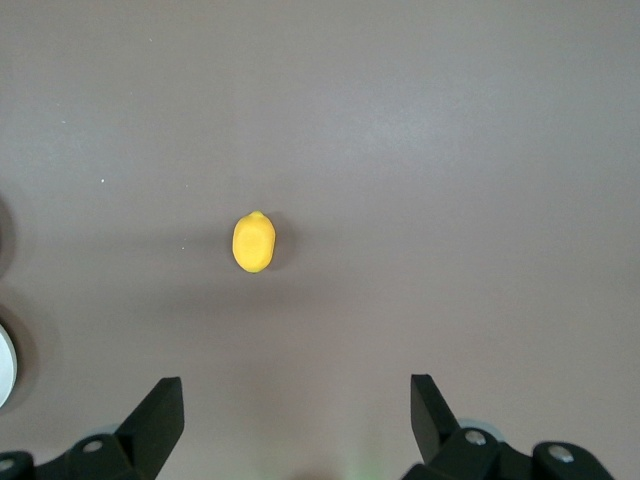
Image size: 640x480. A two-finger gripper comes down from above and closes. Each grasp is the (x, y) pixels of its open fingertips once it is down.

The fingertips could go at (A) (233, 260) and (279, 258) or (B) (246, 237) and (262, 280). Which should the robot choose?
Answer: A

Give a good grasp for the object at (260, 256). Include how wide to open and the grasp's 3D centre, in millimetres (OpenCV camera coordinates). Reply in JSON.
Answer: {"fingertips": [[230, 240], [282, 242]], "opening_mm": 78, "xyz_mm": [-97, 0, 568]}

